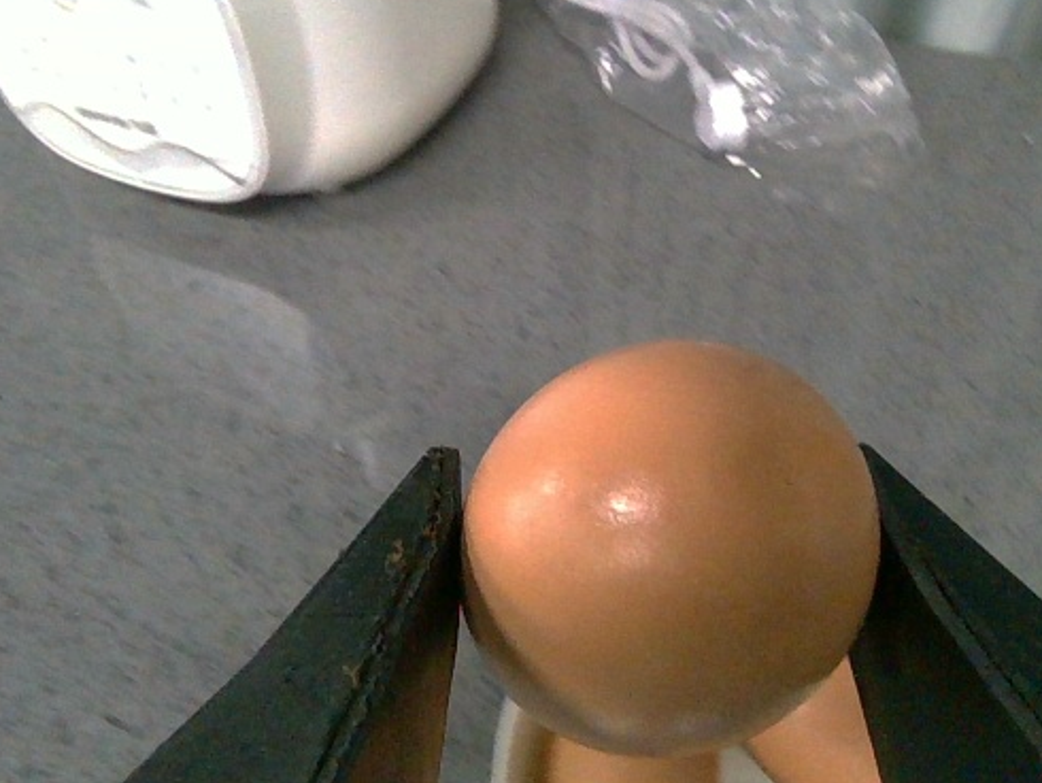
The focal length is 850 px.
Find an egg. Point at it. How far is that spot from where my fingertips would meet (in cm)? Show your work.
Where the fingertips would meet: at (627, 475), depth ≈ 10.0 cm
Egg: at (675, 524), depth ≈ 7.5 cm
Ahead = object depth − fingertip depth = 7.5 − 10.0 = -2.5 cm
Right of the fingertips ≈ 0.2 cm
Down from the fingertips ≈ -0.1 cm
Straight-line distance = √(ahead² + right² + down²) = √((-2.5)² + 0.2² + (-0.1)²) = 2.5 cm
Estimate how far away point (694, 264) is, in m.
0.371
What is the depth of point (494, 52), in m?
0.505
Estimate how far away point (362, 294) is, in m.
0.359
